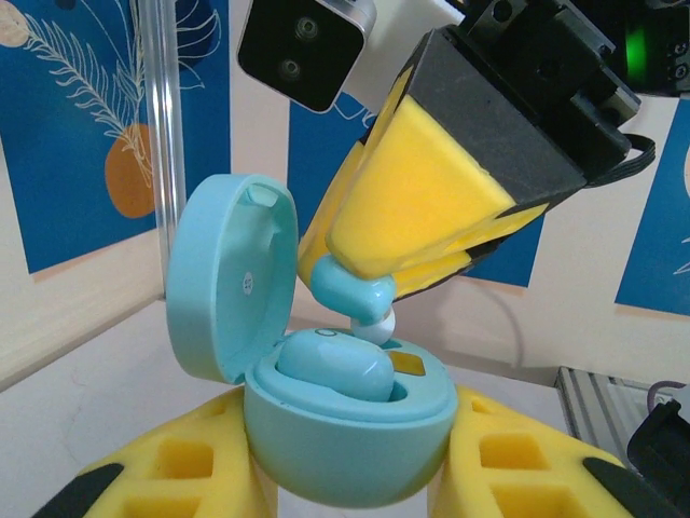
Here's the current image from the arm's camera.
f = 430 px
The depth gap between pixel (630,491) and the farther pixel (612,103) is 0.063m.
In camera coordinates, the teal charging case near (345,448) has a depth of 0.069m.
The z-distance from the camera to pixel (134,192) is 0.736m.
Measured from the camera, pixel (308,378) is 0.079m away.
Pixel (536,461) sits 0.072m from the camera.
